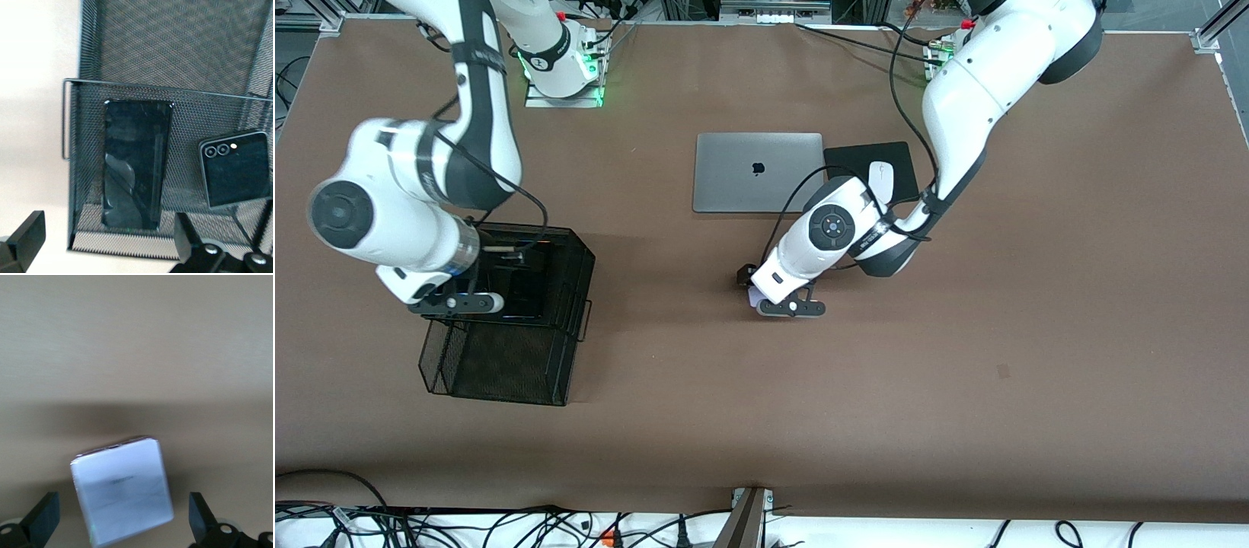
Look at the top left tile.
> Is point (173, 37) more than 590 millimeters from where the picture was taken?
No.
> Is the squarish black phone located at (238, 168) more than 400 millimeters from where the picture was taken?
No.
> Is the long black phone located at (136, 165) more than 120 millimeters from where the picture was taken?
Yes.
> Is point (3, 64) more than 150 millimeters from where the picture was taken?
Yes.
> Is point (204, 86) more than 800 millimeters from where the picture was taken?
No.
